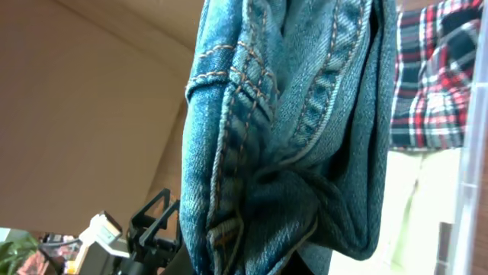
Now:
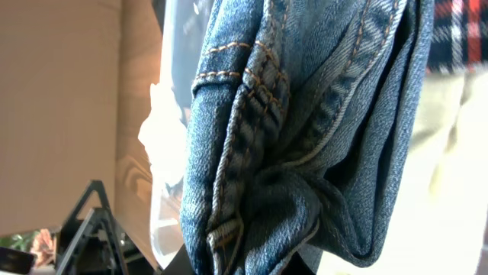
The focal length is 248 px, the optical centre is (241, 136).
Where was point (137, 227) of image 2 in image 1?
hidden
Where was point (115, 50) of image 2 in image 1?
[177, 106]
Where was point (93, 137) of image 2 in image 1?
[139, 168]
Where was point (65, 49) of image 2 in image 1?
[144, 98]
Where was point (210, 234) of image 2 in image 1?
on the gripper
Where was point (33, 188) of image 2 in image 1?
[81, 198]
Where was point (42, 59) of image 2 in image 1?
[127, 102]
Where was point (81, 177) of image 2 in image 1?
[118, 199]
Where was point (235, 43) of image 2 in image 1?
moved
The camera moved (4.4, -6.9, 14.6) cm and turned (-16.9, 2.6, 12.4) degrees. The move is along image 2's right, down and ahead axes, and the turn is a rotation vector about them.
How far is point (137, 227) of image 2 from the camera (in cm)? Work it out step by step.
Match in image 1: hidden, so can't triangulate
Depth ≈ 66.5 cm
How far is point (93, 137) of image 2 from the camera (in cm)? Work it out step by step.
Match in image 1: (139, 168)
Lens distortion: small
With the camera's turn undone = (139, 168) rotated by (16.9, -2.6, -12.4) degrees = (128, 118)
Parallax in x = 128 − 93 = 35 px
Pixels from centre = 128 − 241 = -113 px
Depth = (focal length × move right − pixels from centre × move ahead) ÷ parallax = (248 × 4.4 − (-113) × 14.6) ÷ 35 = (1091.2 − (-1649.8)) ÷ 35 = 2741 ÷ 35 = 78.3 cm
